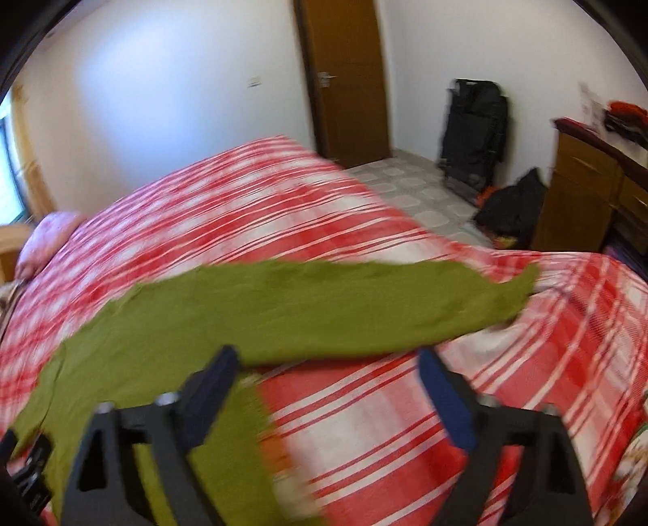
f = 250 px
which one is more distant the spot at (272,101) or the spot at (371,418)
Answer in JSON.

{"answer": "spot at (272,101)"}

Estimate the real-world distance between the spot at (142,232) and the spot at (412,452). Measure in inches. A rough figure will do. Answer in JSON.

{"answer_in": 27}

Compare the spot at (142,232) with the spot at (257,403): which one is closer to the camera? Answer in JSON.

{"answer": "spot at (257,403)"}

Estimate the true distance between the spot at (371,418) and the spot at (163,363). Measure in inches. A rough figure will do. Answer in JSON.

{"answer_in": 8}

